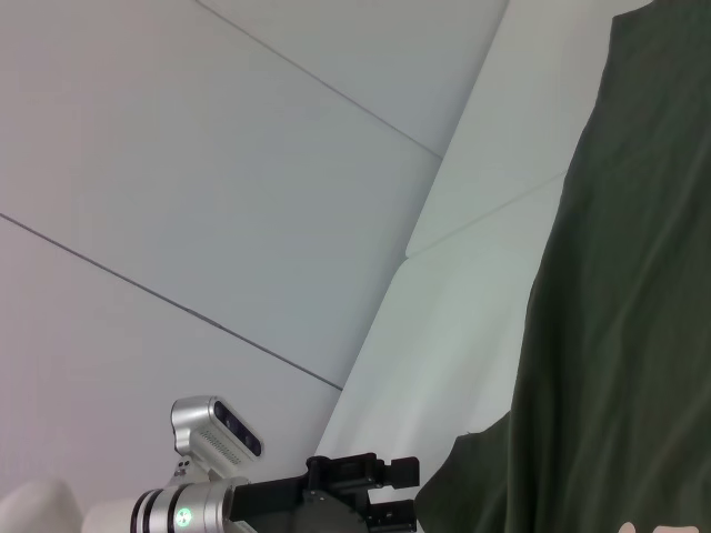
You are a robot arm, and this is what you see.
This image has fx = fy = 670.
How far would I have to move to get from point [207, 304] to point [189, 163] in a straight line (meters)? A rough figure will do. ~0.19 meters.
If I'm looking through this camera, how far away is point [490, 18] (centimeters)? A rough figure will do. ~113 centimeters.
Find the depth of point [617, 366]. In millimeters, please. ~406 millimeters.
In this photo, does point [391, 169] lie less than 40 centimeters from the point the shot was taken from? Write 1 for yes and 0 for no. 0
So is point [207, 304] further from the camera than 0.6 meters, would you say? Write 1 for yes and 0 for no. 1
